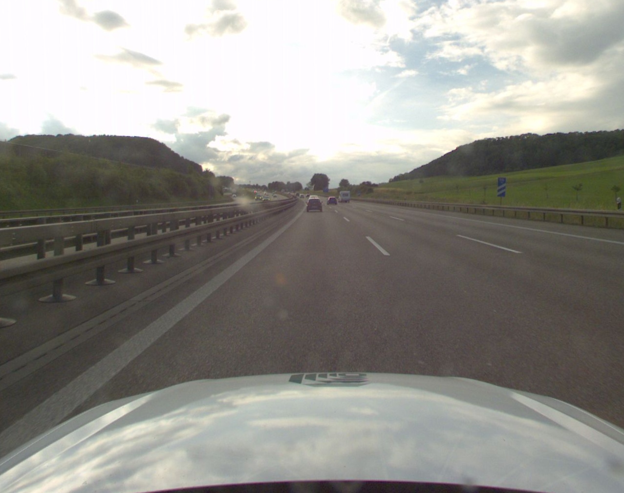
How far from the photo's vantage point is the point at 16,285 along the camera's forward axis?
567cm

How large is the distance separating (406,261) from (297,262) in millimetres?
2662

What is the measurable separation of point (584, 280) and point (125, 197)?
206ft

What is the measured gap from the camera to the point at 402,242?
16.6m

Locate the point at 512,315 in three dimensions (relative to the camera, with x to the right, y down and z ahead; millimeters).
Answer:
(2600, 861, 6214)

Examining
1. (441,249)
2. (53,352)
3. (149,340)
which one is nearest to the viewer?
(53,352)

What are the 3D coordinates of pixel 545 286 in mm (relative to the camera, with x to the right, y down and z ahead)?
(4051, 653, 8239)

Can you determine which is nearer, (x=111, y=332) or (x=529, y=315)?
(x=111, y=332)

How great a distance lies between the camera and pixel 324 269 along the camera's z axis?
10.5 metres

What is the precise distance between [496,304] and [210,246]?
420 inches

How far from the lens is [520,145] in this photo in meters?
35.1

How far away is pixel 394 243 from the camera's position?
54.1 feet

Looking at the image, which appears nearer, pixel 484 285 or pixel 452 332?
pixel 452 332

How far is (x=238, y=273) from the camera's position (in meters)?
10.2

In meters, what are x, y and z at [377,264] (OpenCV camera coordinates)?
(1.57, 0.38, 11.26)

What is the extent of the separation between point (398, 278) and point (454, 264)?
8.03ft

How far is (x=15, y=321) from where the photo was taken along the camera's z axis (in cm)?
617

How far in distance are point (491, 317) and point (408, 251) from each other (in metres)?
7.55

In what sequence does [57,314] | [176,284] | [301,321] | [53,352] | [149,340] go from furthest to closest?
[176,284] → [57,314] → [301,321] → [149,340] → [53,352]

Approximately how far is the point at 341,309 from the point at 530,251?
8440 millimetres

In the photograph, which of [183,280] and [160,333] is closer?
[160,333]

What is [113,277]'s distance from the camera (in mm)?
9420

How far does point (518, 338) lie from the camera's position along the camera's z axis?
5.27 m
